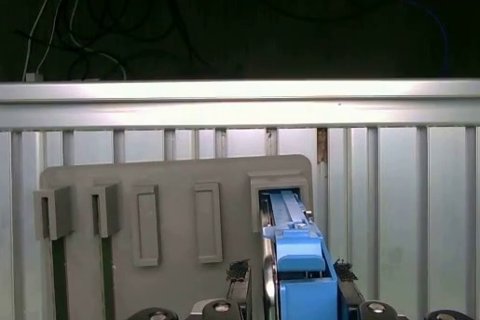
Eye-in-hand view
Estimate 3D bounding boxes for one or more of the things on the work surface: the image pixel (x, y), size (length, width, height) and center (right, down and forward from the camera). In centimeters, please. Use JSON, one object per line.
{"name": "gray plastic holder", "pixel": [52, 207], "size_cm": [3.5, 2.0, 3.0], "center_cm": [-13.3, 3.7, 28.2]}
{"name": "gray plastic holder", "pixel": [104, 199], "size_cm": [3.5, 1.6, 3.0], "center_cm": [-9.6, 3.5, 28.1]}

